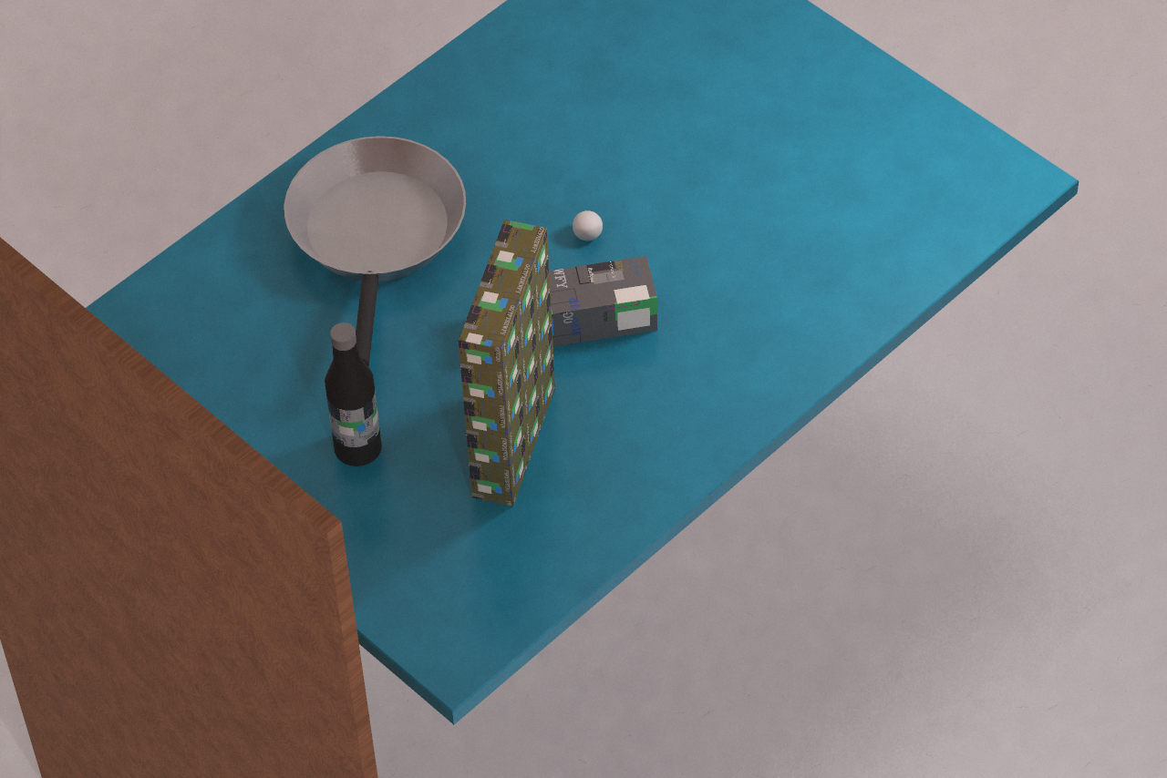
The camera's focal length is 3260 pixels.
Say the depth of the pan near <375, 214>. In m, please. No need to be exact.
Approximately 4.3 m.
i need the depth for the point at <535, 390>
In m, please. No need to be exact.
Approximately 4.0 m.
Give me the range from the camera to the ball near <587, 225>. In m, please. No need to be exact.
Approximately 4.3 m.
